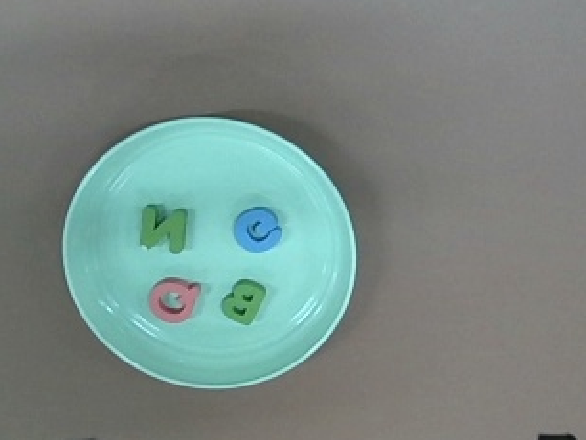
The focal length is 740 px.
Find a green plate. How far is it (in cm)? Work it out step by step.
Position in the image: (255, 255)
Opposite edges: (64, 252), (355, 252)
Apparent size = 355 - 64 = 291 px
Actual size: about 19.7 cm
Depth = focal length * actual size / apparent size = 740 * 19.7 / 291 = 50.1 cm
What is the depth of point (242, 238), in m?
0.520
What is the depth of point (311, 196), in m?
0.515
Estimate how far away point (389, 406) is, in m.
0.571
